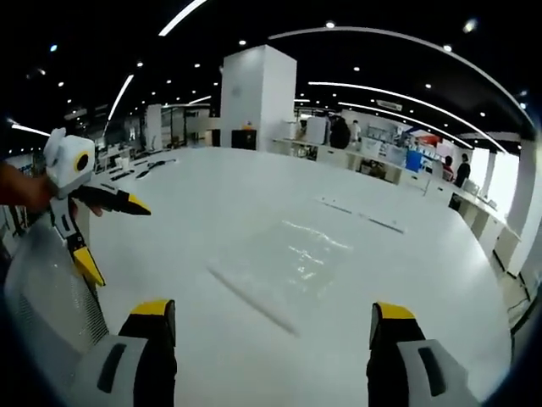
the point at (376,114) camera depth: 469.7 cm.
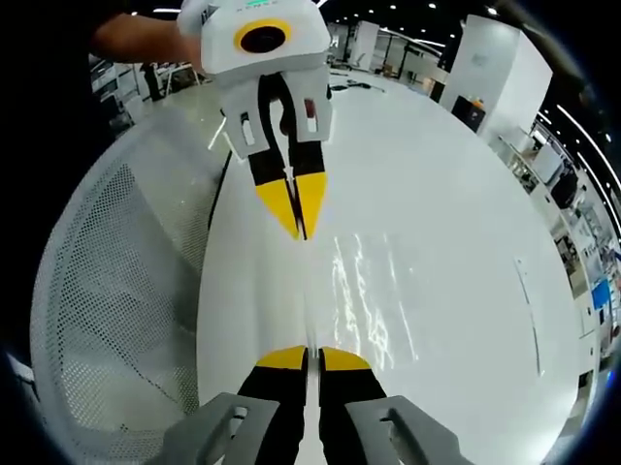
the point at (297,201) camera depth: 15.7 cm.
